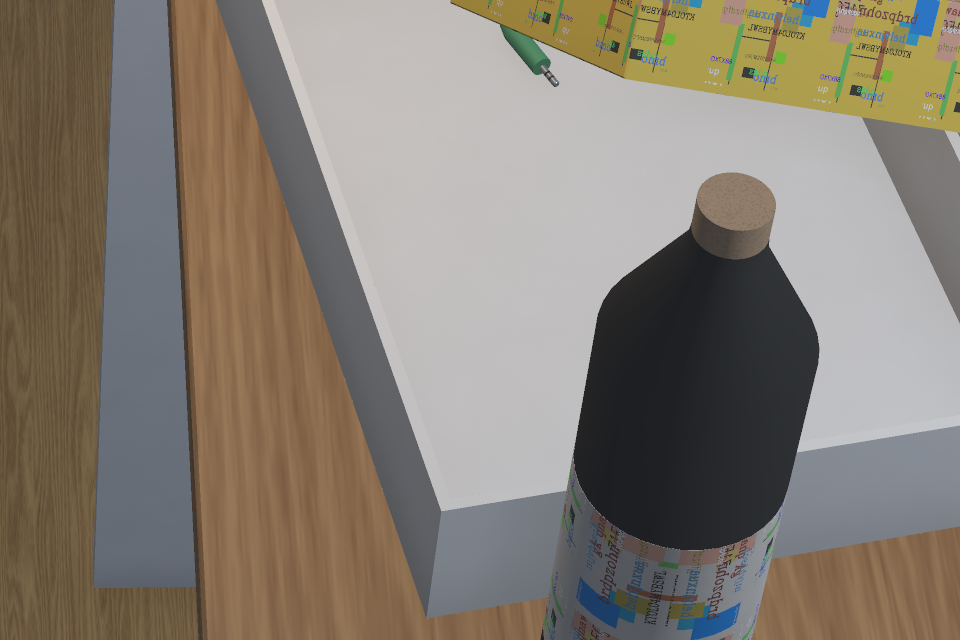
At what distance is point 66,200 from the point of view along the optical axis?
315.5cm

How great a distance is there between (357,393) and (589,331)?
4.78 inches

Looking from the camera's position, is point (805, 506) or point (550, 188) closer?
point (805, 506)

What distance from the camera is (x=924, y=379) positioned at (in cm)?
185.3

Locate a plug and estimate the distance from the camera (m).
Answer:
[530,54], 1.958 m

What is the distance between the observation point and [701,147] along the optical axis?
76.36 inches

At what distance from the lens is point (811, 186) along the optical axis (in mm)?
1929

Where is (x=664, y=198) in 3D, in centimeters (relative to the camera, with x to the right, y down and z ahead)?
(8.9, -5.9, 191.4)

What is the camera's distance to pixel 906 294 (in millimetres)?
1887

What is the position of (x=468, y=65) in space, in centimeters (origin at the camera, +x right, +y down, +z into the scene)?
(-0.6, -12.6, 196.2)

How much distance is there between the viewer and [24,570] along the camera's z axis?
9.538ft

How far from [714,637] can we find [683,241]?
199 millimetres

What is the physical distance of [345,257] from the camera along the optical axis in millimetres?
1785

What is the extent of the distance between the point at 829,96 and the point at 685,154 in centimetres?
14.2

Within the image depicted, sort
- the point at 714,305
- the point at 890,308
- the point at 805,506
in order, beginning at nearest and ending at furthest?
the point at 714,305
the point at 805,506
the point at 890,308

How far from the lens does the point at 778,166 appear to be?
1936mm

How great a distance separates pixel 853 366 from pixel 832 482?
12.1cm
